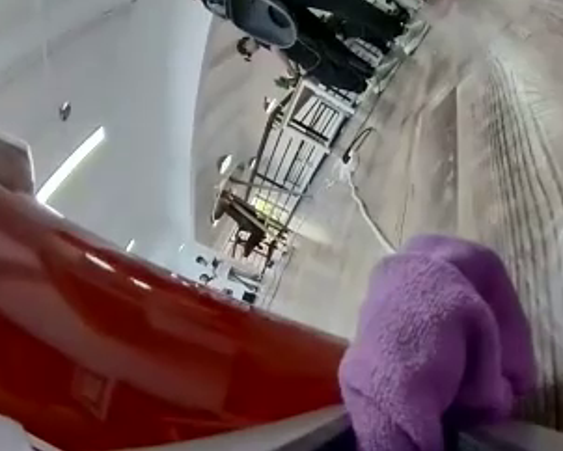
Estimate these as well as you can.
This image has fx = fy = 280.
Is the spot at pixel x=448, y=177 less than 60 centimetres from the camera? Yes.
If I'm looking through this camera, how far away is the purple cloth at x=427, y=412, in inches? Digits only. 2.4
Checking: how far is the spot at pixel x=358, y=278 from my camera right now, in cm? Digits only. 40.7
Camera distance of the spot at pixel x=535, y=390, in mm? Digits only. 78
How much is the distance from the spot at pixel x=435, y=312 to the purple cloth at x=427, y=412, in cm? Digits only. 3.1
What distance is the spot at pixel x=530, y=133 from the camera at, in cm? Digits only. 16.4
